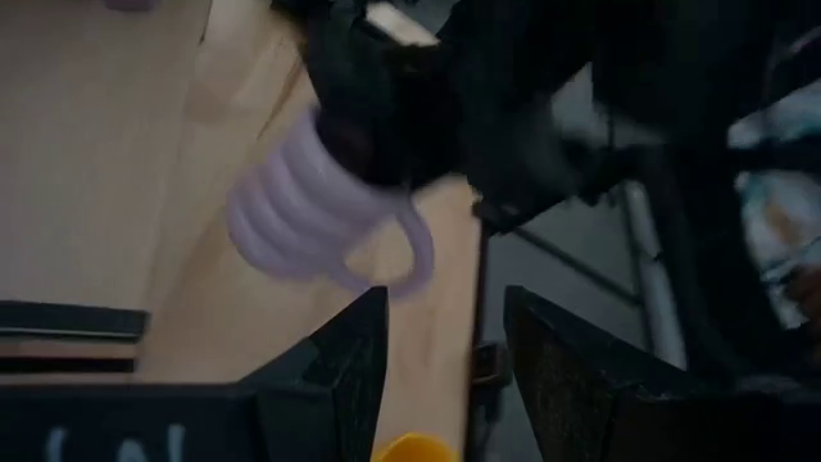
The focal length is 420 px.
[INFO] jaw tip to the purple mug at column 305, row 211 distance: 6 in
